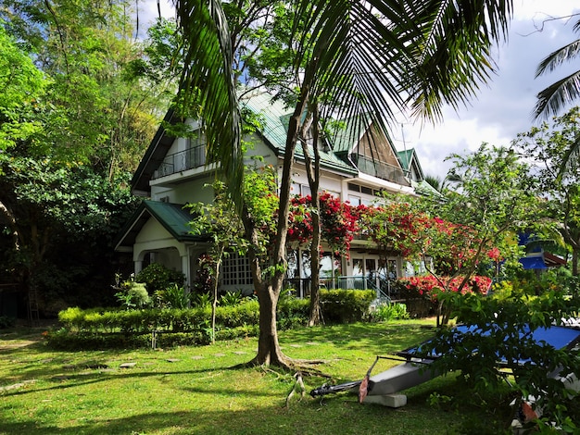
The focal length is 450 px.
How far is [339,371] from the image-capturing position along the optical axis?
8.13 metres

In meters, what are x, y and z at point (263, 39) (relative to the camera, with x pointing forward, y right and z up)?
(10.68, -0.63, 4.28)

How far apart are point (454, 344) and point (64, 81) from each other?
14670mm

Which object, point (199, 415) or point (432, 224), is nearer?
point (199, 415)

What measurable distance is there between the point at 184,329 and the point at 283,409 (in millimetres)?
6405

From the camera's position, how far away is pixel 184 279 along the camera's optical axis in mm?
17594

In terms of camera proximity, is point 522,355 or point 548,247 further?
point 548,247

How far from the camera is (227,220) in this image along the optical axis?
11570mm

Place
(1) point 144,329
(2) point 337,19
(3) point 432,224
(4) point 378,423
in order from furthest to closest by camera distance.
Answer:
1. (3) point 432,224
2. (1) point 144,329
3. (4) point 378,423
4. (2) point 337,19

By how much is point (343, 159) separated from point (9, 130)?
13.5 metres

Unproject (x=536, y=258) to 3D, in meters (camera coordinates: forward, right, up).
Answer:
(39.16, 21.72, -3.63)

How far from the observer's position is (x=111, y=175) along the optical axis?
76.5ft

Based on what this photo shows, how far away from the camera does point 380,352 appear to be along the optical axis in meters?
10.1

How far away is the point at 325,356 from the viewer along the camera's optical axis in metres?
9.50

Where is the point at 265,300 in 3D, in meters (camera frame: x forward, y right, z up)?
(8.20, -0.45, -1.53)

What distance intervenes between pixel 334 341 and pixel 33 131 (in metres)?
10.9

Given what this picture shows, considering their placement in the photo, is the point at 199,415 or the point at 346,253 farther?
the point at 346,253

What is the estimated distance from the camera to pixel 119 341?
11.6 meters

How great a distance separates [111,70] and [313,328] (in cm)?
1902

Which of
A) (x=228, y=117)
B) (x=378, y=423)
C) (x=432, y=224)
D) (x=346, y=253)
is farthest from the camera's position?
(x=346, y=253)

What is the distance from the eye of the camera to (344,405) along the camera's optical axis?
6.09 m

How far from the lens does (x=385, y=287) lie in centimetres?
1970

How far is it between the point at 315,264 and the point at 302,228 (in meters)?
1.82
